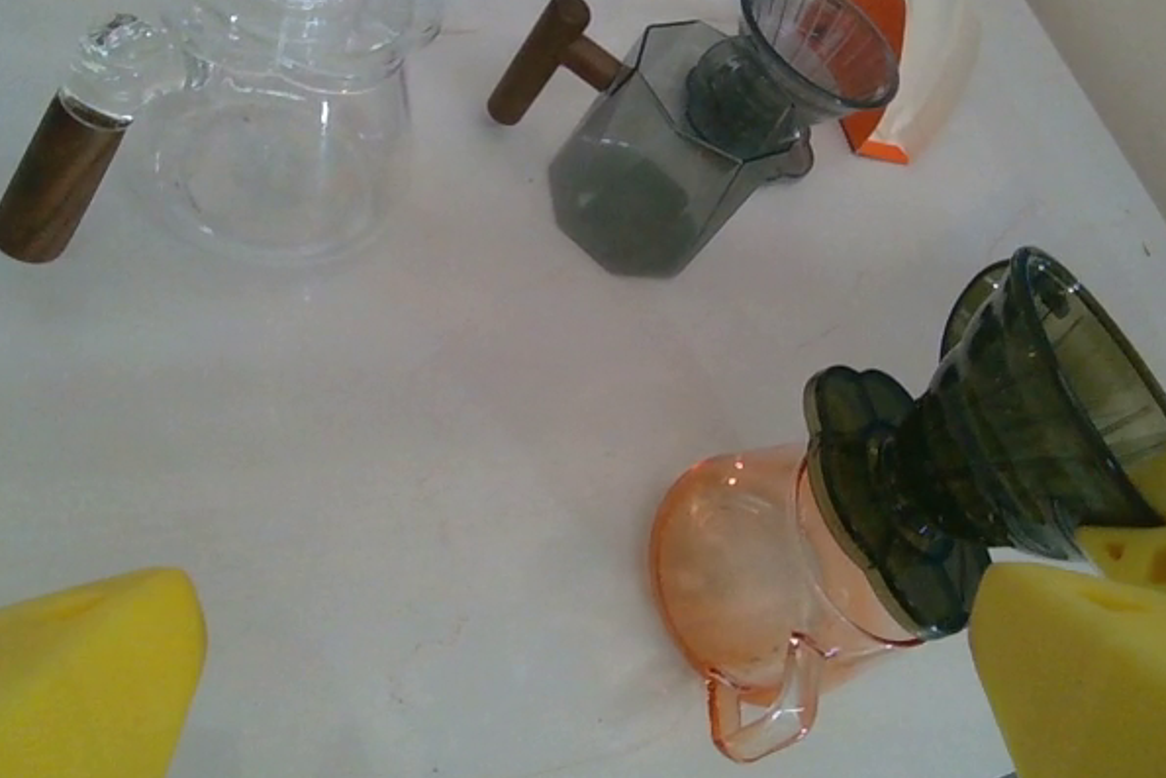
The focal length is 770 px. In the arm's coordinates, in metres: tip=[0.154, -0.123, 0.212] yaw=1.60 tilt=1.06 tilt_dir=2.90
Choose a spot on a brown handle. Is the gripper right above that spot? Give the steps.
Brown handle: pixel (69, 153)
Where the gripper would land: (329, 720)
Gap right in the picture ≈ -0.111 m
Gap up in the picture ≈ 0.146 m
Picture right, in the arm's axes = (cos(yaw), sin(yaw)) = (cos(1.60), sin(1.60)) = (-0.029, 1.000)
Picture up, in the arm's axes = (-sin(yaw), cos(yaw)) = (-1.000, -0.029)
Move = gap right * picture right + gap up * picture up = -0.111 * (-0.029, 1.000) + 0.146 * (-1.000, -0.029) = (-0.143, -0.115) m
Target = tip + move = (0.154, -0.123) + (-0.143, -0.115) = (0.011, -0.238) m
Length of the move = sqrt((-0.143)^2 + (-0.115)^2) = 0.184 m
Lined up (within 0.02 m)? 0.184 >= 0.02, so no
